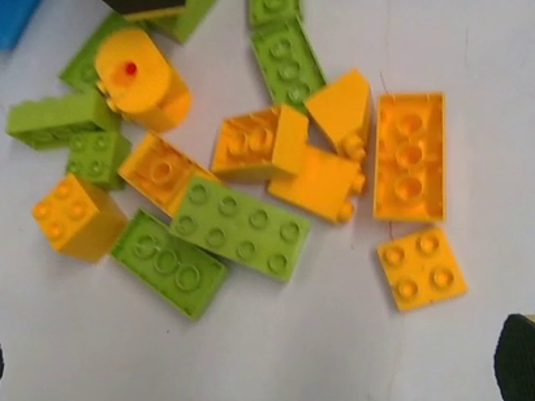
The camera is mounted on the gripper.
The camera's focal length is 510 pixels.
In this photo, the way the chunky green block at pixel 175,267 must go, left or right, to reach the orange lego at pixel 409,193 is right.
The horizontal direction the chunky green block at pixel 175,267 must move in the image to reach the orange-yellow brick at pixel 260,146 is right.
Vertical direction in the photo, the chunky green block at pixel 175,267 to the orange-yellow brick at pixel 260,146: up.
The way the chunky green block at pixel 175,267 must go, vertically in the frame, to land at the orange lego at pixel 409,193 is up.
